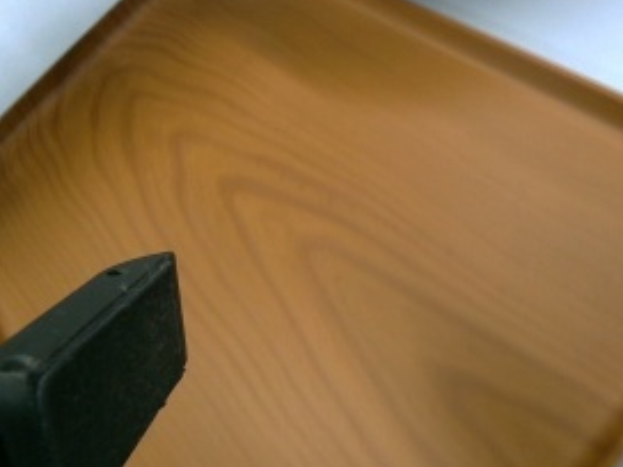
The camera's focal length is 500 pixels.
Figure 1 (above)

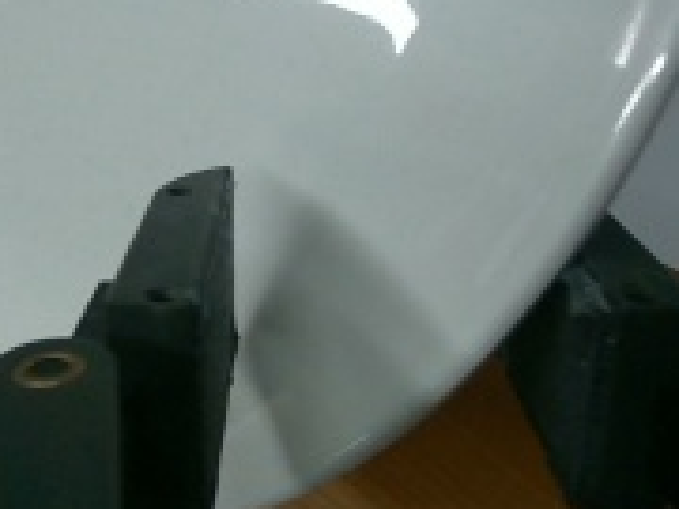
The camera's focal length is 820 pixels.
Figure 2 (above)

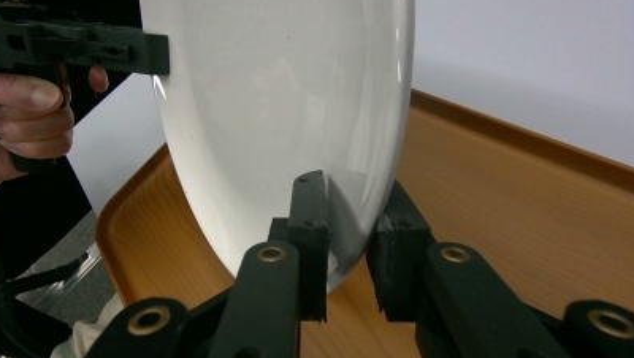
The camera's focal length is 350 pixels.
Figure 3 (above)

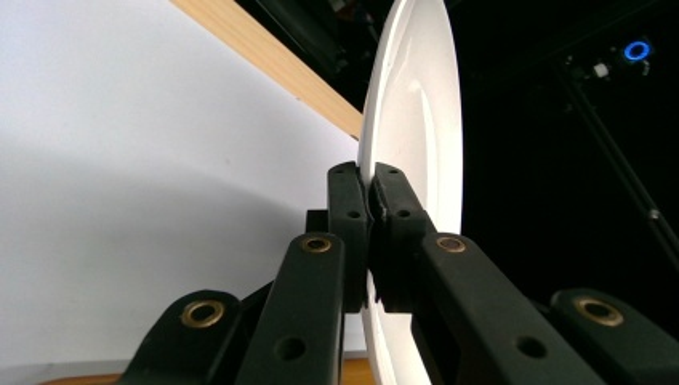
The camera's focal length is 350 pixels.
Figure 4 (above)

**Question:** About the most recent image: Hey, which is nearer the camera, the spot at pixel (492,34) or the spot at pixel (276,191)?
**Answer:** The spot at pixel (276,191) is closest.

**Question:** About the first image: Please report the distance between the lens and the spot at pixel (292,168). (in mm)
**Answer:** It's 242 millimeters away.

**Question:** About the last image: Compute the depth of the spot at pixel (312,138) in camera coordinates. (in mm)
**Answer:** Depth: 326 millimeters.

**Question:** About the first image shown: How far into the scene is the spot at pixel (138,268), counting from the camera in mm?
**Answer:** It's roughly 89 millimeters from the lens.

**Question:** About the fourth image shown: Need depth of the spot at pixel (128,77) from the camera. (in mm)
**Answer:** 186 millimeters, roughly.

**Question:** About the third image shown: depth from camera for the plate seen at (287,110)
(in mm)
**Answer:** Somewhere near 148 millimeters.

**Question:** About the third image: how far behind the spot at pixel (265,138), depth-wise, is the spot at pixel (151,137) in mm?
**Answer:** By about 234 millimeters.

